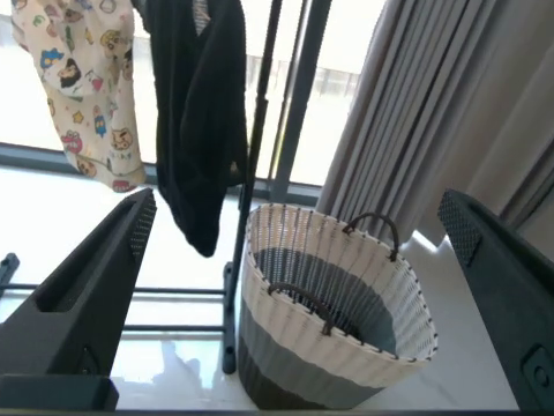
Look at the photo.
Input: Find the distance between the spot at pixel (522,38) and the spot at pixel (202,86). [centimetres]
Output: 111.1
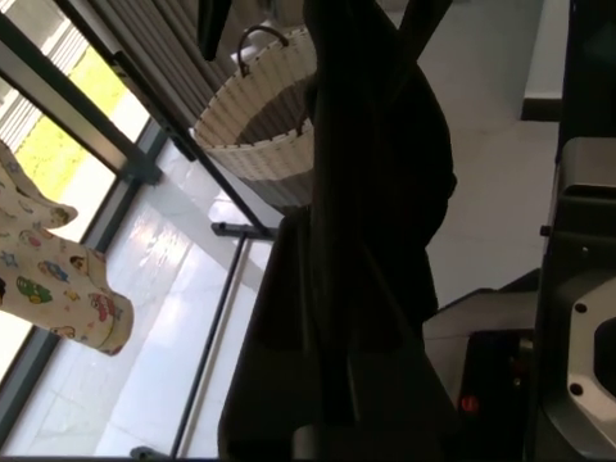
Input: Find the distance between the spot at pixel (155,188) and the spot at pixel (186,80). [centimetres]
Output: 44.4
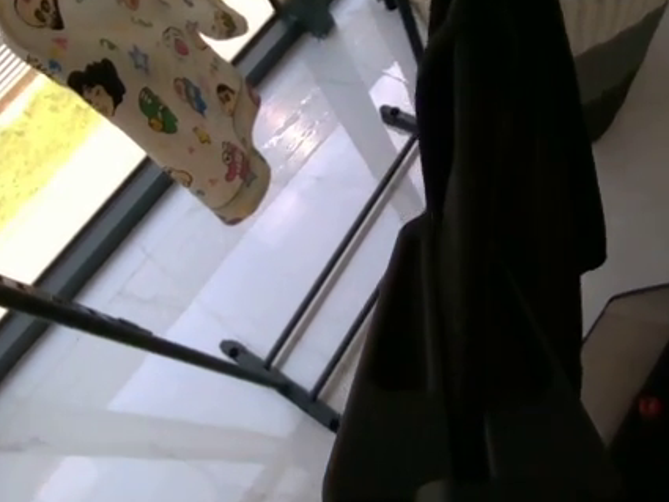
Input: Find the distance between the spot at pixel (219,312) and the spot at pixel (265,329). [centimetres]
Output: 14.6
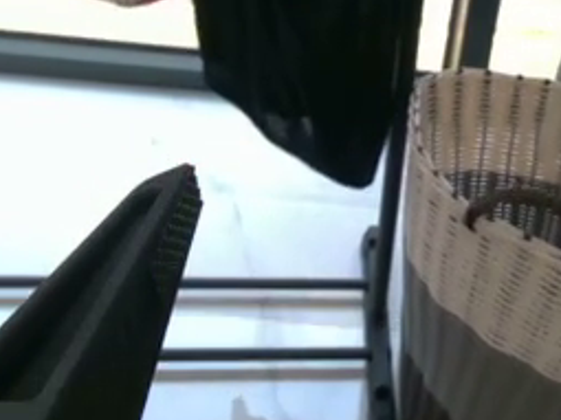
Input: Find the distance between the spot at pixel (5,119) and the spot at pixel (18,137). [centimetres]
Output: 6.8
